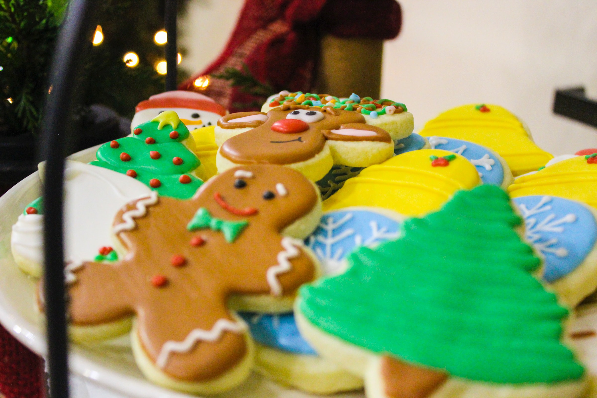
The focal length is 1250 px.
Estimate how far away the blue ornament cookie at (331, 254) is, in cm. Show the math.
Edge pixels: (365, 208), (270, 347)
Actual size ≈ 6.4 cm
Size in the image = √((365 − 270)² + (347 − 208)²) = 168 px
Depth = focal length × actual size / size in the image = 1250 × 6.4 / 168 = 47.6 cm
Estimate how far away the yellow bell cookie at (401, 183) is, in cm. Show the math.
Edge pixels: (324, 211), (461, 156)
Actual size ≈ 5.9 cm
Size in the image = √((461 − 324)² + (211 − 156)²) = 148 px
Depth = focal length × actual size / size in the image = 1250 × 5.9 / 148 = 49.8 cm
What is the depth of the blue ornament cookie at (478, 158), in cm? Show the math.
Edge pixels: (429, 136), (506, 188)
Actual size ≈ 4.0 cm
Size in the image = √((506 − 429)² + (188 − 136)²) = 93 px
Depth = focal length × actual size / size in the image = 1250 × 4.0 / 93 = 53.8 cm
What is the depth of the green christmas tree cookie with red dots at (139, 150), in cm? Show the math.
Edge pixels: (90, 163), (200, 163)
Actual size ≈ 4.7 cm
Size in the image = 200 − 90 = 110 px
Depth = focal length × actual size / size in the image = 1250 × 4.7 / 110 = 53.4 cm
